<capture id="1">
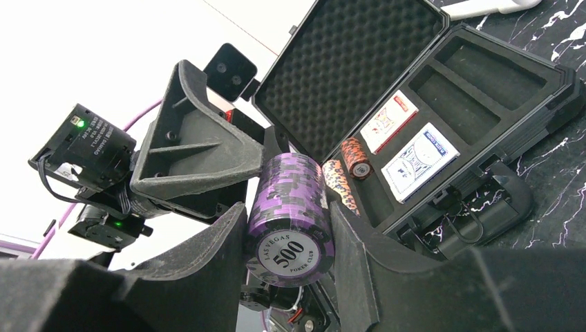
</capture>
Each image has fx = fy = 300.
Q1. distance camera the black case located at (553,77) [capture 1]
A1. 290 millimeters

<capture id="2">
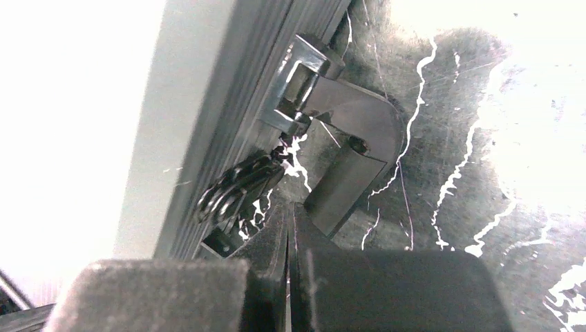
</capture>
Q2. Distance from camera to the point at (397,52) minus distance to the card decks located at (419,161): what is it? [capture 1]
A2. 123 millimeters

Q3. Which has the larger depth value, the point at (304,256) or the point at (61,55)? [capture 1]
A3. the point at (61,55)

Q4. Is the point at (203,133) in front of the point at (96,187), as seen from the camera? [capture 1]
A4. yes

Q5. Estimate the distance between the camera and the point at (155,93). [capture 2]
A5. 79 millimeters

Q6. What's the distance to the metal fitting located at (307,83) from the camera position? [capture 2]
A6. 113 millimeters

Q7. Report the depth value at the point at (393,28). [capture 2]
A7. 135 millimeters

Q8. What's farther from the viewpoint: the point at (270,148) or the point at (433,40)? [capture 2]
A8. the point at (270,148)

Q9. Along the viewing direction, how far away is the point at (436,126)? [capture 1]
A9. 382 millimeters

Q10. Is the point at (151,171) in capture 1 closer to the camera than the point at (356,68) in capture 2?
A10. no

